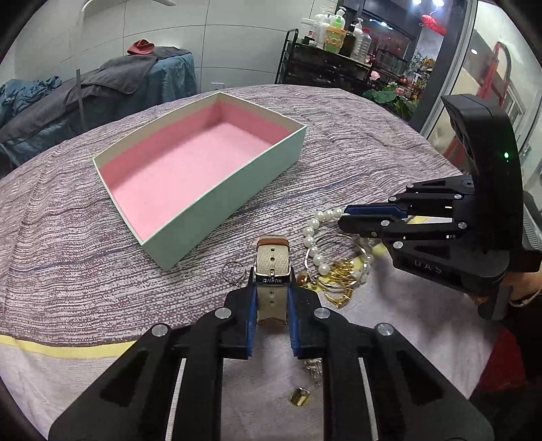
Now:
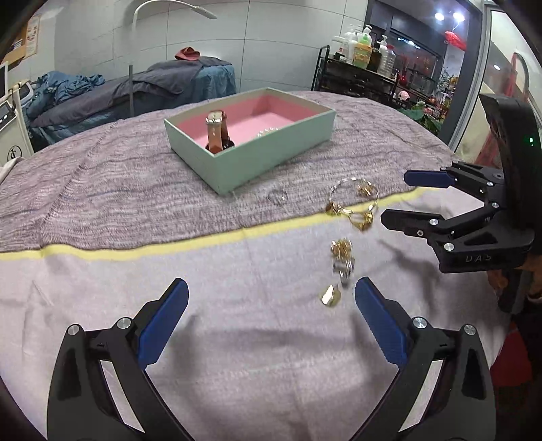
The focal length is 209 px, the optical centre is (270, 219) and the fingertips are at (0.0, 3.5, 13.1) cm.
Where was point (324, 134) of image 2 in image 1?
[291, 158]
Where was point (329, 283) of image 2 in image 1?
[299, 384]
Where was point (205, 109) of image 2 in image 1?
[145, 132]
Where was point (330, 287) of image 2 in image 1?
[300, 387]
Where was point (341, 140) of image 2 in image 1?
[312, 159]
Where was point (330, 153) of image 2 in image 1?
[299, 184]
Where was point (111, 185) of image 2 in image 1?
[52, 254]
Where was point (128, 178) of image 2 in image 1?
[67, 243]
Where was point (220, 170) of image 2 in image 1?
[155, 252]
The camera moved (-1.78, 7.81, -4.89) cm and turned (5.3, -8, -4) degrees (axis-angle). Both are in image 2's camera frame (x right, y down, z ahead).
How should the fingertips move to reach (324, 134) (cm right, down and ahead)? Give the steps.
In image 1: (291, 158)
Lens distortion: too large to triangulate
Depth ≈ 27.8 cm
Right of the camera ≈ 7.8 cm
Down from the camera ≈ -12.2 cm
From the fingertips = (right, down, depth) − fingertips = (7.8, -12.2, 27.8) − (0.0, 3.5, 13.1) = (7.8, -15.7, 14.7) cm
Would closing now pinch that exact spot? no
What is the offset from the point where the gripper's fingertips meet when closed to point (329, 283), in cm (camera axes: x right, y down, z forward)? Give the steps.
In image 1: (299, 384)
Lens distortion: too large to triangulate
Depth ≈ 14.6 cm
Right of the camera ≈ 4.4 cm
Down from the camera ≈ 4.8 cm
From the fingertips = (right, down, depth) − fingertips = (4.4, 4.8, 14.6) − (0.0, 3.5, 13.1) = (4.4, 1.3, 1.5) cm
Would closing now pinch that exact spot? maybe
